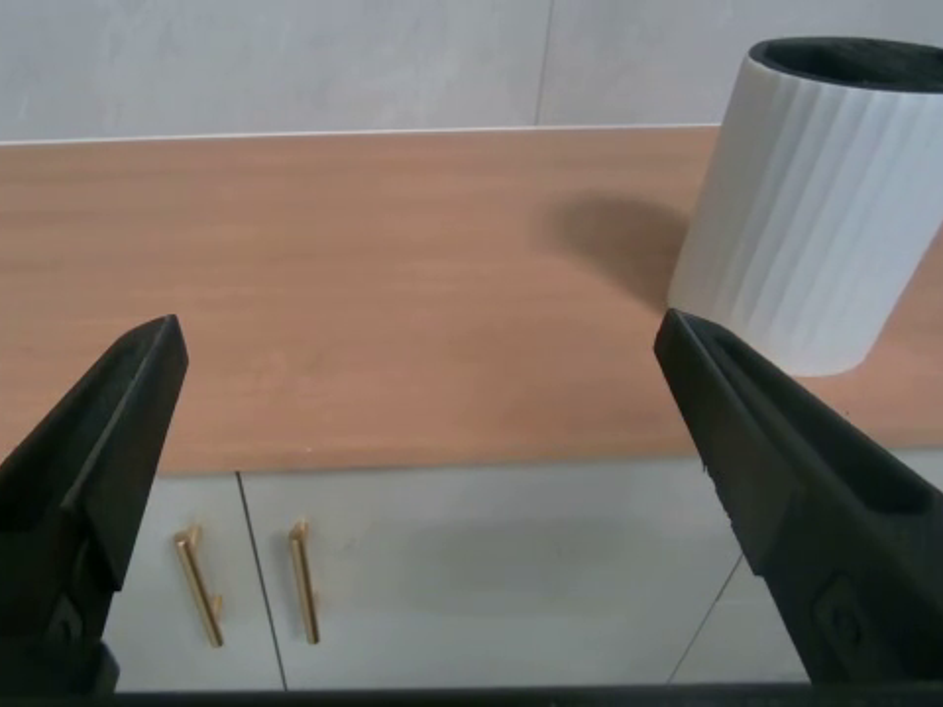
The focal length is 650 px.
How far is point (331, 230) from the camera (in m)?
0.640
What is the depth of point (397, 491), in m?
0.445
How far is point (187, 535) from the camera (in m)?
0.462
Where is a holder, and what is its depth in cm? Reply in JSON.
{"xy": [841, 197], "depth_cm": 38.1}
